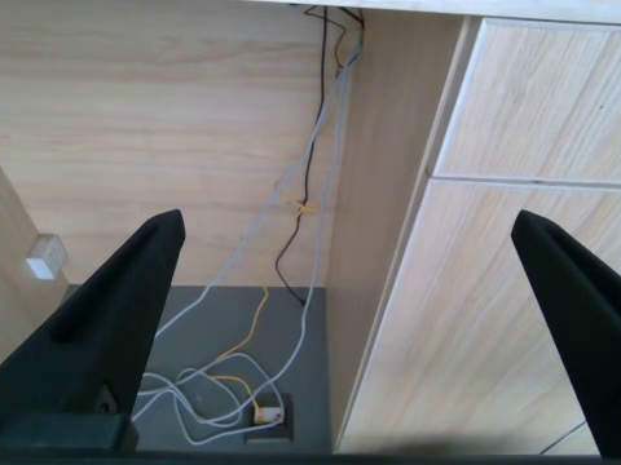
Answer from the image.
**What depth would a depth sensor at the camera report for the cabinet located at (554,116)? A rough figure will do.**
About 31 centimeters.

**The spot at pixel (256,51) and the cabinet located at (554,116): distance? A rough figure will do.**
About 58 centimeters.

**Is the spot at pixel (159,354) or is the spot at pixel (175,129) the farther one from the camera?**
The spot at pixel (159,354).

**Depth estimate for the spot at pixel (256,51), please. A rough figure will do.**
About 77 centimeters.

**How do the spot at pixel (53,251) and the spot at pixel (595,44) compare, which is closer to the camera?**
The spot at pixel (595,44).

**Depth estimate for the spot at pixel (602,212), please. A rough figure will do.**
About 38 centimeters.

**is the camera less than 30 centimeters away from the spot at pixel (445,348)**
No.

